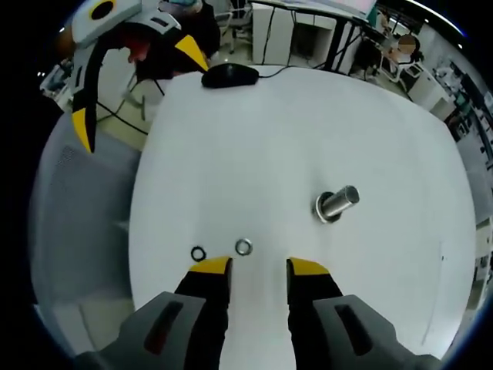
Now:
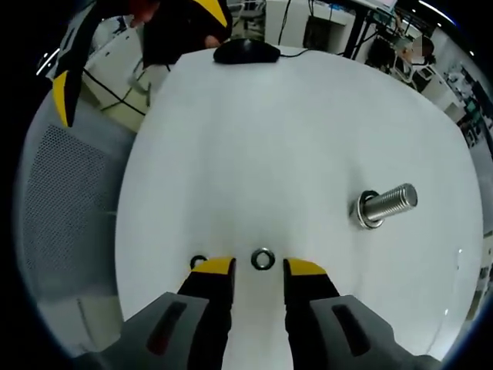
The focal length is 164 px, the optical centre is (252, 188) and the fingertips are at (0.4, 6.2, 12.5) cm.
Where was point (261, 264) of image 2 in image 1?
[242, 250]
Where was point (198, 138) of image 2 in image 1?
[192, 157]
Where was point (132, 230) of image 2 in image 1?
[143, 235]
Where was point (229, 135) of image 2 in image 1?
[216, 153]
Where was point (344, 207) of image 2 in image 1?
[308, 206]
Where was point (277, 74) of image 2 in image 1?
[257, 95]
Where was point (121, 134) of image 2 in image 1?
[126, 152]
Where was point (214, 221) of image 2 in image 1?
[207, 223]
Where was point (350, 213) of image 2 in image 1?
[312, 210]
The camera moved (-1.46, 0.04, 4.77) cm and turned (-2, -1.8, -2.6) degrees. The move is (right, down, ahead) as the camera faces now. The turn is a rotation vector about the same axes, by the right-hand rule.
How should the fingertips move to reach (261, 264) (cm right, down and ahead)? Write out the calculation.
Same point in image 1: (242, 250)
Lens distortion: small
With the camera's turn undone = (242, 250) rotated by (2, 1.8, 2.6) degrees = (245, 243)
Shift in y = 243 - 264 = -21 px
Pixels from centre = 243 - 188 = 55 px
Depth = (focal length * move down - pixels from centre * move ahead) / shift = (164 * 0.04 - 55 * 4.77) / (-21) = (6.56 - 262.35) / (-21) = -255.79 / (-21) = 12.2 cm
Right of the camera ≈ 0.7 cm
Down from the camera ≈ 6.2 cm
Offset = (right, down, depth) - fingertips = (0.7, 6.2, 12.2) - (0.4, 6.2, 12.5) = (0.3, 0.0, -0.3) cm
Is that point where the fingertips would close? yes
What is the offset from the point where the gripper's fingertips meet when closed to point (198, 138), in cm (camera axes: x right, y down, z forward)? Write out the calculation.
Same point in image 1: (192, 157)
Lens distortion: too large to triangulate
Depth ≈ 16.0 cm
Right of the camera ≈ -5.7 cm
Down from the camera ≈ -5.3 cm
Offset = (right, down, depth) - fingertips = (-5.7, -5.3, 16.0) - (0.4, 6.2, 12.5) = (-6.1, -11.5, 3.5) cm
Is that point where the fingertips would close? no
